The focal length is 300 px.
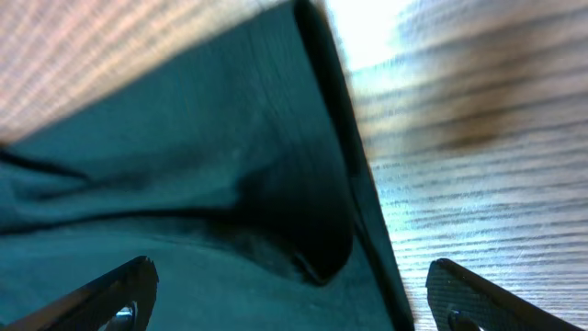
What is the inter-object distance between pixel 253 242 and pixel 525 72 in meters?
0.141

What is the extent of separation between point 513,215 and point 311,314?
125 millimetres

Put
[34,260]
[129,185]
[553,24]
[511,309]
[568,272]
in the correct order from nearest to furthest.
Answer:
[511,309], [553,24], [568,272], [129,185], [34,260]

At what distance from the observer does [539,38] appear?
93 mm

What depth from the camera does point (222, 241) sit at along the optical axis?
0.173 meters

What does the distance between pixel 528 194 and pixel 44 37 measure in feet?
0.833

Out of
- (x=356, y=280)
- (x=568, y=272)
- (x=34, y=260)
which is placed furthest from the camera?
(x=34, y=260)

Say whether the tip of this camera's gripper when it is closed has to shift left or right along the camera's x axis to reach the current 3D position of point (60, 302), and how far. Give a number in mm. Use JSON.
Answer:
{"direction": "left", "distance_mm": 50}

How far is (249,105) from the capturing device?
5.44 inches

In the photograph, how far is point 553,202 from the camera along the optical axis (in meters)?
0.112

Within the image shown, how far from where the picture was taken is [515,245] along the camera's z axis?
0.124 meters

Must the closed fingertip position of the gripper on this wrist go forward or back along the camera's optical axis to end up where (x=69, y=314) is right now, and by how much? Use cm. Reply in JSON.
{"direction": "back", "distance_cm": 3.6}

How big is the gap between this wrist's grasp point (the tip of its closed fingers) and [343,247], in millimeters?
64

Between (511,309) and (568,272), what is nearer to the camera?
(511,309)

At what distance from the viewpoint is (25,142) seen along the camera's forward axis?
0.704 ft

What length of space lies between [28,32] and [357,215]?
8.37 inches

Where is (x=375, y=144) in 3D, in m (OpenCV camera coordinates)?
(0.036, -0.008, 0.127)

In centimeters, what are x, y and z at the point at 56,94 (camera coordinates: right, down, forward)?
(-14.8, -4.4, 18.6)

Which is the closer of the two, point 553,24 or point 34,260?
point 553,24

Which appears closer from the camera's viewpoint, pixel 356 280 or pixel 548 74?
pixel 548 74

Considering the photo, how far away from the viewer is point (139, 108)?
164mm

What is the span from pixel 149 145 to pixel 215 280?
101mm

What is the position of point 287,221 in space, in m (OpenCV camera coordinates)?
(-0.002, 0.030, 0.160)

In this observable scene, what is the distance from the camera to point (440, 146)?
11.8 centimetres

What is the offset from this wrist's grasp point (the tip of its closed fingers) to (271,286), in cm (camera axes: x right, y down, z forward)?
(-1.2, 4.2, 9.2)

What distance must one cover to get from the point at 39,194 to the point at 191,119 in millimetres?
168

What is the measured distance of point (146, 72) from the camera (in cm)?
15.4
